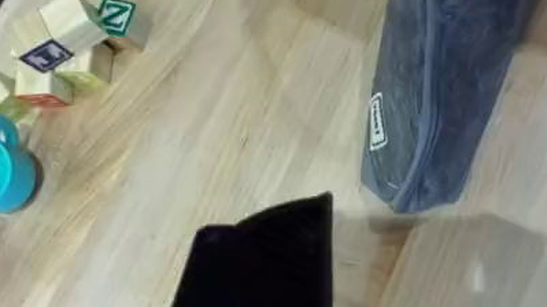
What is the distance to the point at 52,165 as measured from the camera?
17.00 inches

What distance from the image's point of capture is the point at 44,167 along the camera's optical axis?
0.433 m

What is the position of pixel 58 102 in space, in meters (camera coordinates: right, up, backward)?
(-0.173, 0.041, -0.432)

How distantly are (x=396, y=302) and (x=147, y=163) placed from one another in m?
0.222

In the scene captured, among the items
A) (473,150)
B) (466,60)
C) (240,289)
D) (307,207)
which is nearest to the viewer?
(240,289)

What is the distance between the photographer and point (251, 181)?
1.290ft

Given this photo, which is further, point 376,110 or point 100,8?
point 100,8

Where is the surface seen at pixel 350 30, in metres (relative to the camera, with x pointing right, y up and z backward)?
(0.063, 0.100, -0.405)

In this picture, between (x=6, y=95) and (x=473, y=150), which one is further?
(x=6, y=95)

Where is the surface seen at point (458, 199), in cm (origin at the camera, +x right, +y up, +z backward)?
(13.6, -3.4, -35.2)

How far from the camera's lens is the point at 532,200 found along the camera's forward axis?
0.345 m

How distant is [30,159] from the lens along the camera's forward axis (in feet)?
1.406

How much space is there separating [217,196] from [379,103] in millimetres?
145

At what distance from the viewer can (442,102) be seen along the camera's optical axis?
0.956ft

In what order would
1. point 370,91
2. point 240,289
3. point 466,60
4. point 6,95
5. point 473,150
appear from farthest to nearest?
point 6,95 > point 370,91 > point 473,150 > point 466,60 > point 240,289

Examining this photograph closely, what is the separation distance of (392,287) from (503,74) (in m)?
0.176

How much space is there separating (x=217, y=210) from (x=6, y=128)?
174 mm

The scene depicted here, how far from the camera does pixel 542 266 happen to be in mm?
334

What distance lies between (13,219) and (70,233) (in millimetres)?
51

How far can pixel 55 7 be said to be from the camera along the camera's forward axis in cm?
39.3

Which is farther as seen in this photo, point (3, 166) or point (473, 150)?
point (3, 166)

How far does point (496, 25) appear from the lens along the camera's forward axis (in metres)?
0.319

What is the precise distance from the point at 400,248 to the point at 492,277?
0.224 ft
